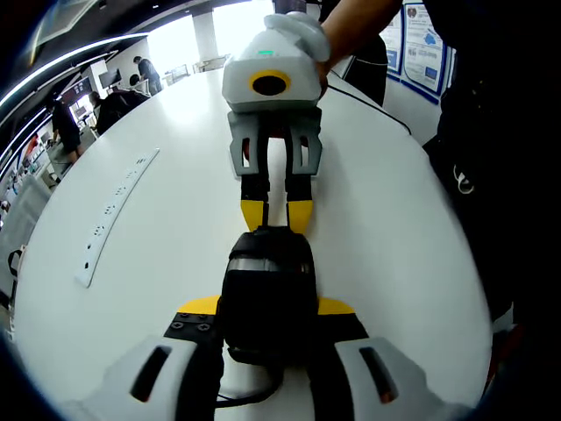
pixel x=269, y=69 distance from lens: 91 millimeters
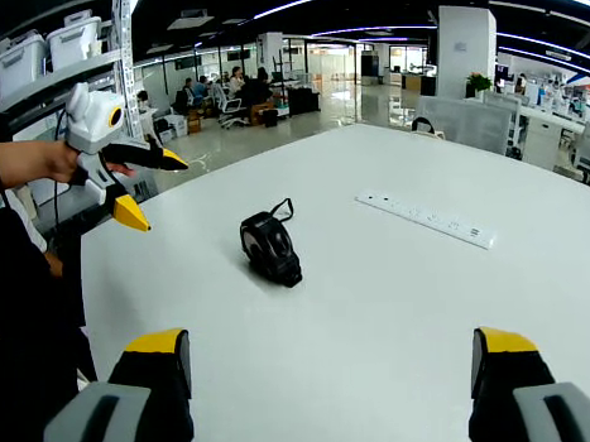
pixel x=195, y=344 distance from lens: 295 millimeters
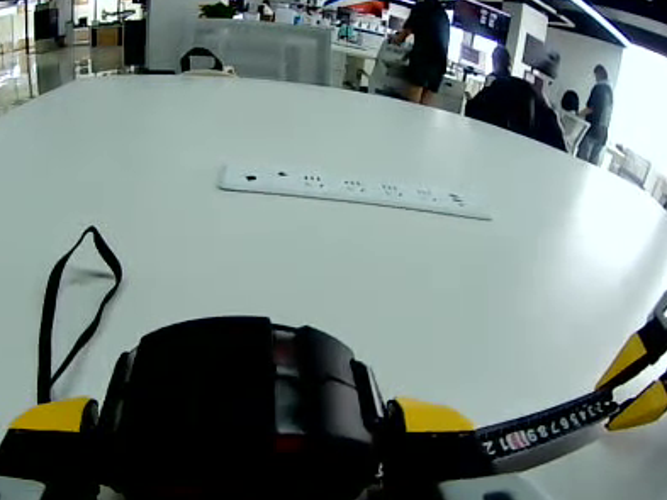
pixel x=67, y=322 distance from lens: 154 millimeters
